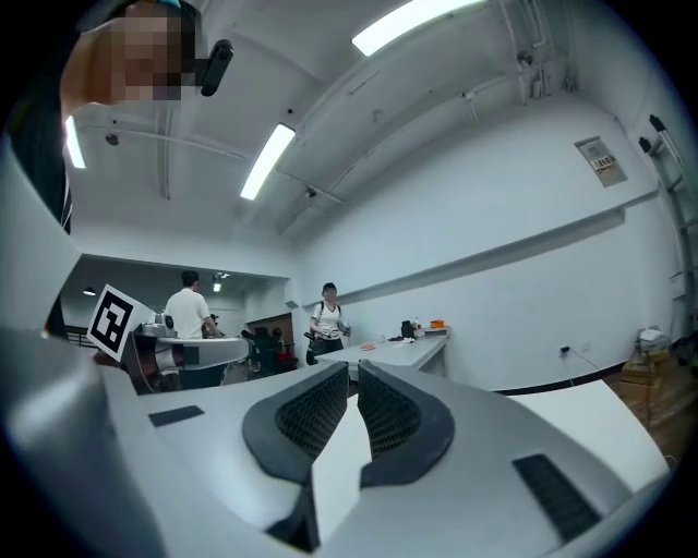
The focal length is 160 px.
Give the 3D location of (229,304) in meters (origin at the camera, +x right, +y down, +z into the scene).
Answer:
(-4.428, 0.910, 5.303)

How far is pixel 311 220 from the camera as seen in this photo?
321.9 centimetres

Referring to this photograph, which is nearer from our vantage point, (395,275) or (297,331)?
(395,275)

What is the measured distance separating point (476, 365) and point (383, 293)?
136.8 cm

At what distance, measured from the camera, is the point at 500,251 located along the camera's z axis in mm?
1241

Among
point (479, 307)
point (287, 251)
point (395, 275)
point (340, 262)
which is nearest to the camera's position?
point (479, 307)

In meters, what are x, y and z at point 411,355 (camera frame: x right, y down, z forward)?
(0.429, 0.522, 1.039)

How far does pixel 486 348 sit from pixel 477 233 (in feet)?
3.67

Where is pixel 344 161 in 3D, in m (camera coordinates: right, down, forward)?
(-0.077, -1.766, 2.154)

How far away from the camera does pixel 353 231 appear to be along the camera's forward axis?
8.176ft

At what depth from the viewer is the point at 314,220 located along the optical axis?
3.23 meters

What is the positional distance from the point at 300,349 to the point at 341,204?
298.1cm

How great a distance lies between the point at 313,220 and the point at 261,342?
255.7 cm

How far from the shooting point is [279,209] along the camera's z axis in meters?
3.00

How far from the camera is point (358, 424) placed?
0.38 meters

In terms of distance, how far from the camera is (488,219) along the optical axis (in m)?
1.25

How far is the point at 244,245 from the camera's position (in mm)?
2943

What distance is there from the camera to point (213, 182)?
204.3cm

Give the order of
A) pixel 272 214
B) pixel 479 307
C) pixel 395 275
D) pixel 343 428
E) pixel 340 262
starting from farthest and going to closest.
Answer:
pixel 272 214 → pixel 340 262 → pixel 395 275 → pixel 479 307 → pixel 343 428

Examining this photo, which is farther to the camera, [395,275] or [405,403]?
[395,275]

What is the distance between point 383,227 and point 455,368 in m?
1.89

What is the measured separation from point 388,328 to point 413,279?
713 mm

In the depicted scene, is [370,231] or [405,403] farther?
[370,231]
